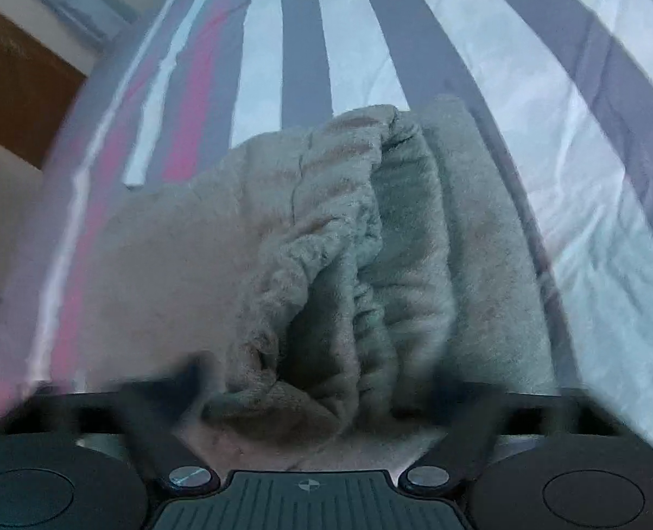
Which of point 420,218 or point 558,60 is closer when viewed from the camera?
point 420,218

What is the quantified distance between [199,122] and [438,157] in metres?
0.323

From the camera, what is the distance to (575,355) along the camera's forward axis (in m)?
0.151

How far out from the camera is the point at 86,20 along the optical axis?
1262 mm

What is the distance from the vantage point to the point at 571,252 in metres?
0.168

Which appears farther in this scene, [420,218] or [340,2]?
[340,2]

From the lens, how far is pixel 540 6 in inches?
8.94

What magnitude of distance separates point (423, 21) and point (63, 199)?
0.689m

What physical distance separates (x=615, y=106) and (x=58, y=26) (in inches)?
84.04

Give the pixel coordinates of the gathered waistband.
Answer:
[342, 233]

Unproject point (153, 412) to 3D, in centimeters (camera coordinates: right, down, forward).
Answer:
(-3.6, 3.1, 7.5)

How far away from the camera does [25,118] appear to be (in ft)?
5.660

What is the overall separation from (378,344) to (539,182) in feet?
0.410

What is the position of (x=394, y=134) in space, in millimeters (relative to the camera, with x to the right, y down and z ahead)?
(33, -62, 182)

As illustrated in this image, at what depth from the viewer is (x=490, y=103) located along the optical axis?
0.734 ft

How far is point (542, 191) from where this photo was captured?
187mm

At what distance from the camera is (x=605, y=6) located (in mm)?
195

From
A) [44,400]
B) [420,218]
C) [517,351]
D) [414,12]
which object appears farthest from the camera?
[414,12]
